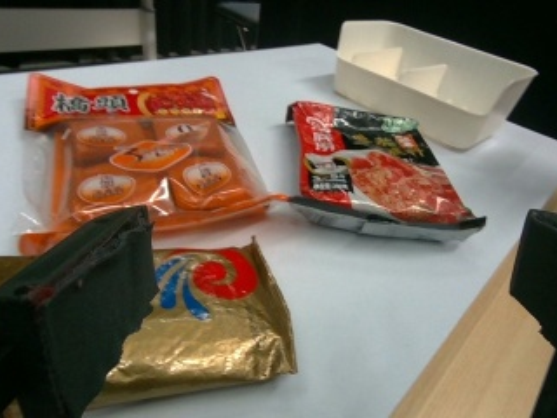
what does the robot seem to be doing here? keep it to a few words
picking up packaged food

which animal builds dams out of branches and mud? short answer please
a beaver

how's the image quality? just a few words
a bit soft and grainy

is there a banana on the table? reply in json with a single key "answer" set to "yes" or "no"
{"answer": "no"}

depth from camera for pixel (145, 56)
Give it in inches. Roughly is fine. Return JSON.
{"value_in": 70}

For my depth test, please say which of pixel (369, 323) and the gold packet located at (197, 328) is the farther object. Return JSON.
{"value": "pixel (369, 323)"}

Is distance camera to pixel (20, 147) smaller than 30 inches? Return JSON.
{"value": true}

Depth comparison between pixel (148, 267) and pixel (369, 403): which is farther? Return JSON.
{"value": "pixel (369, 403)"}

